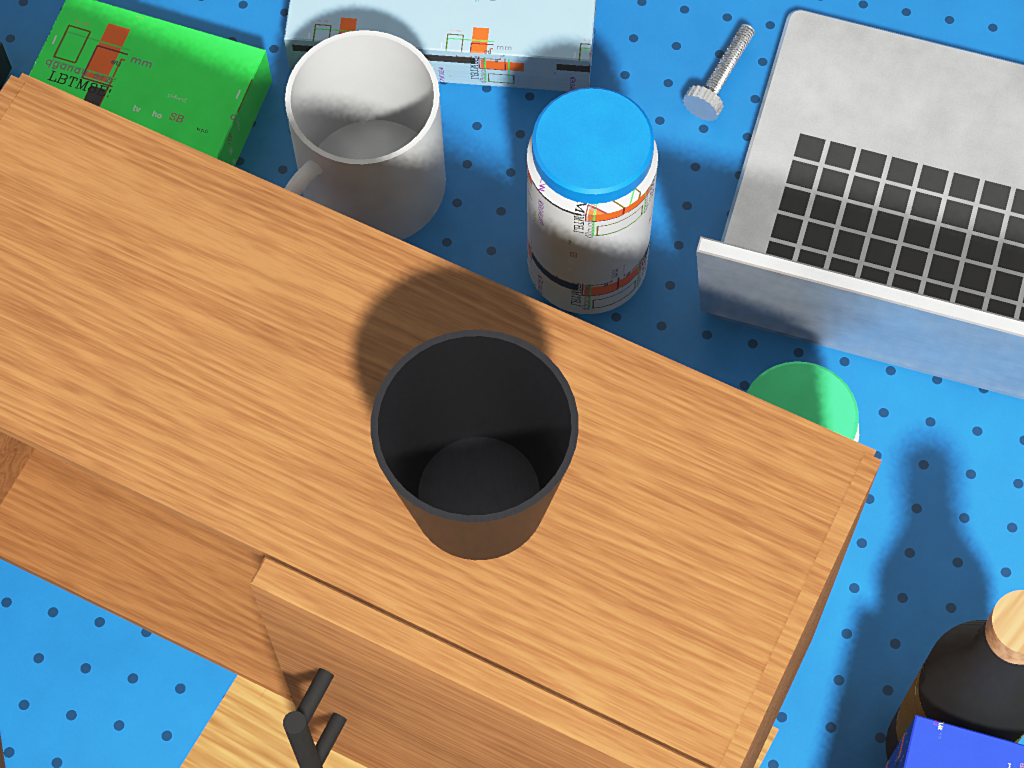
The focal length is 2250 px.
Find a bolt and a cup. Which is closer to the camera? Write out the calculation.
Bolt: pixel (707, 94), depth ≈ 136.5 cm
Cup: pixel (475, 439), depth ≈ 100.5 cm
Depths: 100.5 < 136.5
Closer: cup
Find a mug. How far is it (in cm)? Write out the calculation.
Location: (368, 119)
Opposite edges: (291, 135), (441, 135)
Size in pixels = 441 - 291 = 150 px
Actual size ≈ 8.6 cm
Distance = focal length × actual size / size in pixels = 2250 × 8.6 / 150 = 129.0 cm
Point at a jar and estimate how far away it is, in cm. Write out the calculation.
Location: (590, 199)
Opposite edges: (527, 200), (653, 200)
Size in pixels = 653 - 527 = 126 px
Actual size ≈ 6.9 cm
Distance = focal length × actual size / size in pixels = 2250 × 6.9 / 126 = 123.2 cm
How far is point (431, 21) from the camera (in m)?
1.370
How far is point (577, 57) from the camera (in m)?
1.359
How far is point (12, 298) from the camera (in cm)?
103.9
